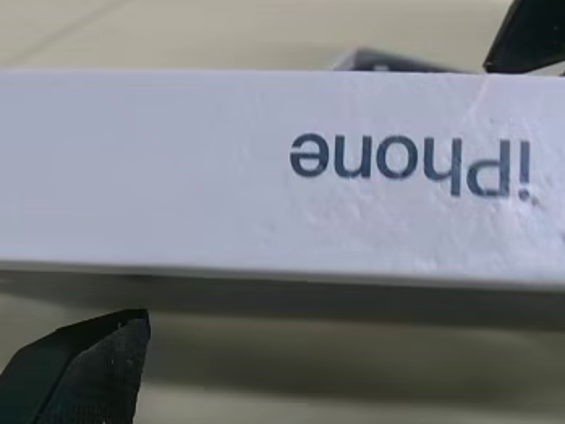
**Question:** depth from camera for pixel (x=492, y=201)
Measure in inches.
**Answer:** 2.8 in.

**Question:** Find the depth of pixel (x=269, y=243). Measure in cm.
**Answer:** 7.2 cm.

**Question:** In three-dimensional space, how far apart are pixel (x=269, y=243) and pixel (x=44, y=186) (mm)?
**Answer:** 29 mm.

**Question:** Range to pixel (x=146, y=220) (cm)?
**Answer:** 7.6 cm.

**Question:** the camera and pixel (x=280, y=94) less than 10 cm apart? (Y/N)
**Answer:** Y.

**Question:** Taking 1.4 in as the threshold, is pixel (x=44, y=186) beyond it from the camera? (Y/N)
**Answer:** Y.

